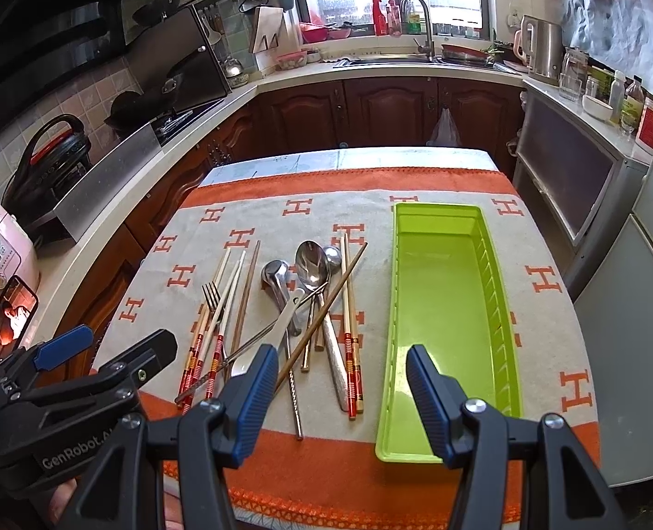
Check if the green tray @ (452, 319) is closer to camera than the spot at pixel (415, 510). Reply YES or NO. NO
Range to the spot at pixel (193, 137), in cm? 66 centimetres
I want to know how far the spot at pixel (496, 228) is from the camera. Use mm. 360 millimetres
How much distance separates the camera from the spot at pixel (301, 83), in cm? 95 centimetres
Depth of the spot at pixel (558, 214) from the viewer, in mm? 636 millimetres
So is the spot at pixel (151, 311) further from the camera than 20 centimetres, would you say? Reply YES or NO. YES
